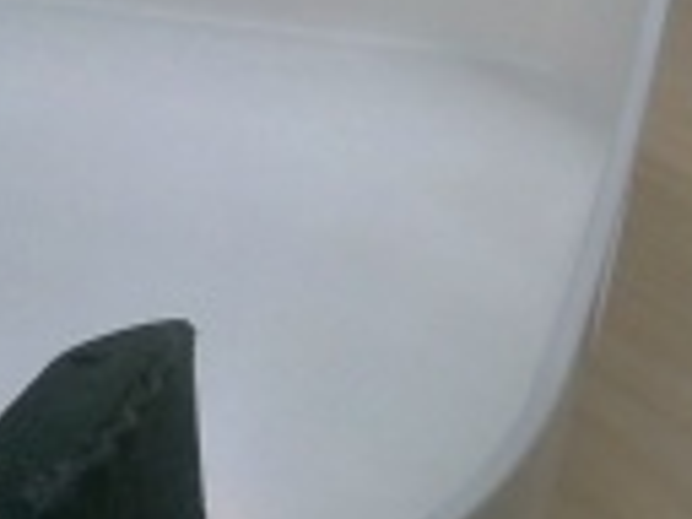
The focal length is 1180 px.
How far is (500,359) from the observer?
0.230 meters

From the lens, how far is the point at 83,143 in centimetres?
28.2

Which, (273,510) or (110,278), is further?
(110,278)

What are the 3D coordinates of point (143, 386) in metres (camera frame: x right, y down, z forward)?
(-0.014, 0.009, 0.087)

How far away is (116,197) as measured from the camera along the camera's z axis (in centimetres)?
26.9

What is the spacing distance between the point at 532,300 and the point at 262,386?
5.7 centimetres

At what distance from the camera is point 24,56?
12.02 inches

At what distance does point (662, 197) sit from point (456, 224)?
0.150ft

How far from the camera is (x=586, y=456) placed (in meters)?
0.213

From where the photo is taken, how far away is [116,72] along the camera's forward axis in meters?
0.298

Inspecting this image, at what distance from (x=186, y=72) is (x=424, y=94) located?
59 mm

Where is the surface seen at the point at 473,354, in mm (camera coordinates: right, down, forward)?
(26, 19, 231)

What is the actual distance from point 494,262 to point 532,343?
0.022 meters

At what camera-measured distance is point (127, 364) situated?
0.090 meters

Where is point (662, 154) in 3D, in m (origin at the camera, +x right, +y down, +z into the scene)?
(0.072, -0.024, 0.264)

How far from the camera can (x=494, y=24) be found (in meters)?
0.278

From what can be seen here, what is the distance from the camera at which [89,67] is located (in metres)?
0.300

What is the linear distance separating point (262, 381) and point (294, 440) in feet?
0.053

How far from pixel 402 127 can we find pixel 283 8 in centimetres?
4.7
